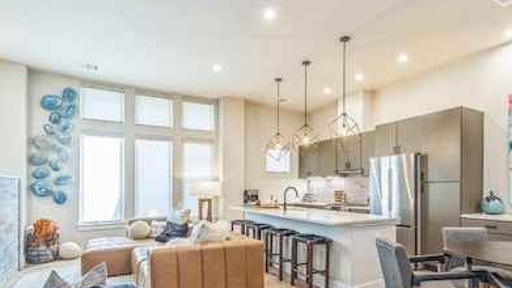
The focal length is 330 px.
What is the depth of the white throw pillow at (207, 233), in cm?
320.1
